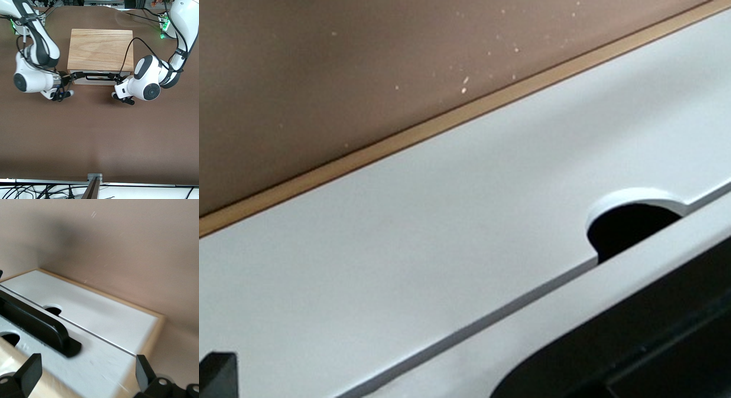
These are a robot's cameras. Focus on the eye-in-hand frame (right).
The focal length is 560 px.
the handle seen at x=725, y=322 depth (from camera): 15 centimeters.
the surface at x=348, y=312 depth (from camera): 21 centimeters.
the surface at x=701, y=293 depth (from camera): 15 centimeters.
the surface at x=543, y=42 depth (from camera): 29 centimeters.
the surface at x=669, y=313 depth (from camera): 14 centimeters.
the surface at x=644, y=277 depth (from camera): 20 centimeters.
